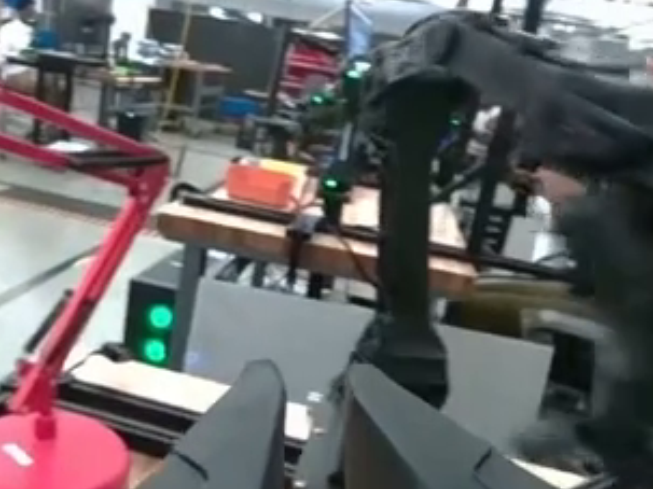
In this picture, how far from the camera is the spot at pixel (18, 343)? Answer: 2.79m
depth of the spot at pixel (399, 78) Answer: 0.62m
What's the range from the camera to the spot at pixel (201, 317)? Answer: 1.71m
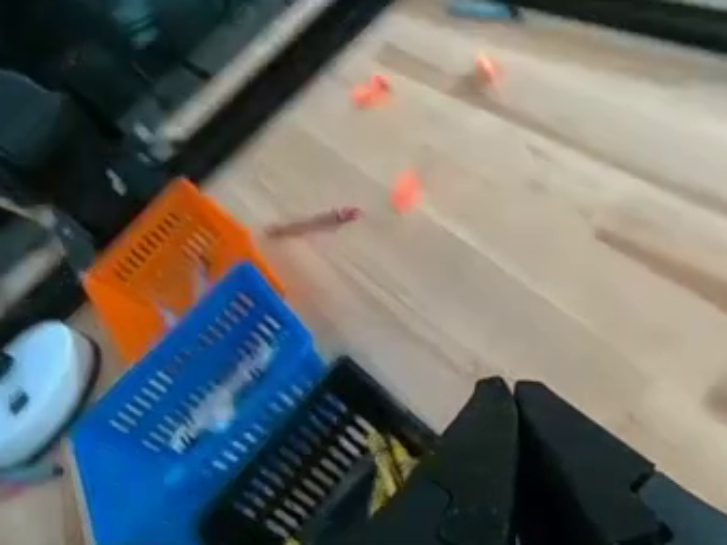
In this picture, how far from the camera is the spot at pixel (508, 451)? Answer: 0.08m
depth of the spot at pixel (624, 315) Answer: 0.33m
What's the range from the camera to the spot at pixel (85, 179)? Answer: 0.66m
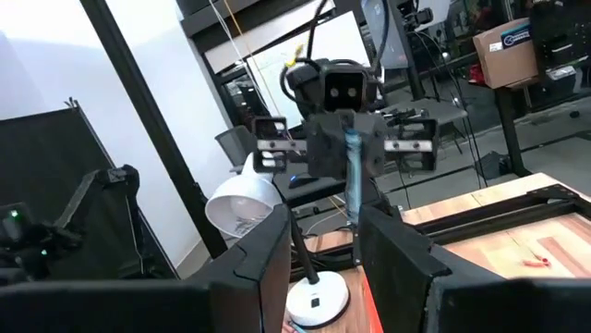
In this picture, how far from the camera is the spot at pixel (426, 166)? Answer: 0.30m
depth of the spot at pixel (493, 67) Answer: 1.95m
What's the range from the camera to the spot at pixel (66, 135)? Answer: 2.06m
